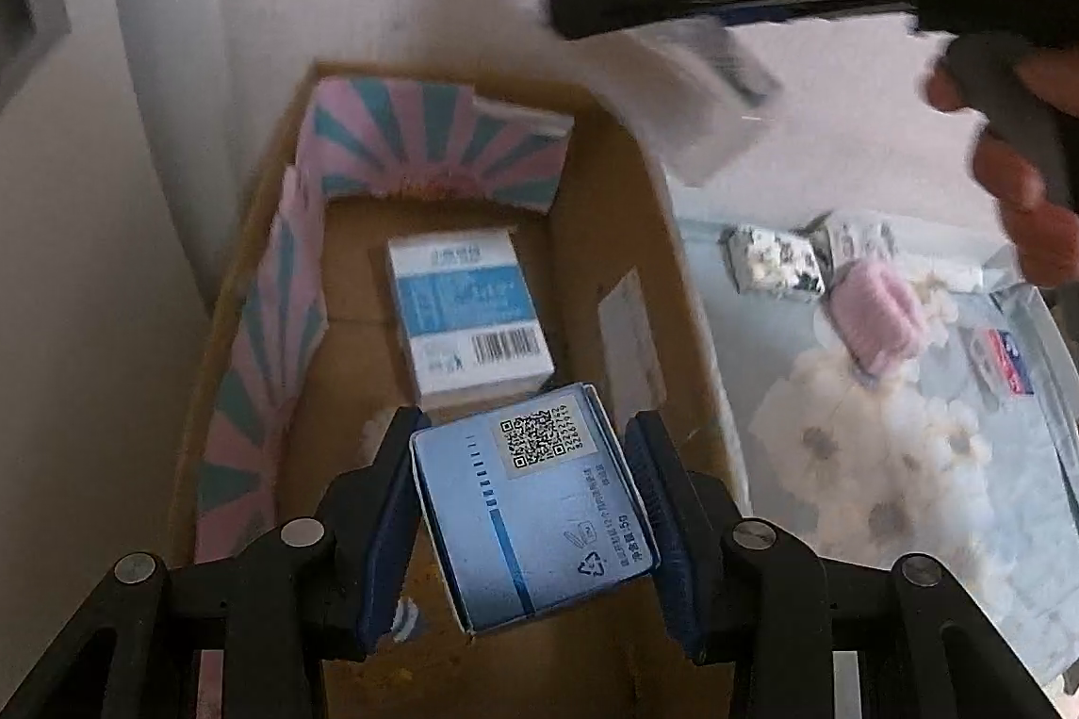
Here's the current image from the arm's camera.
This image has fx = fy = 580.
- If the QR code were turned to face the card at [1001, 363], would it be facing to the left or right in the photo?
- right
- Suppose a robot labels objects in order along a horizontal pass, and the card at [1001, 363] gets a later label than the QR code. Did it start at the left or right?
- left
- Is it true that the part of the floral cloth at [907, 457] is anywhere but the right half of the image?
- no
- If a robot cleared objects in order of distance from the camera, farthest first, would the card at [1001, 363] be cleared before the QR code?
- yes
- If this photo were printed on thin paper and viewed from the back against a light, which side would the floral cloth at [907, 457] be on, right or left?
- left
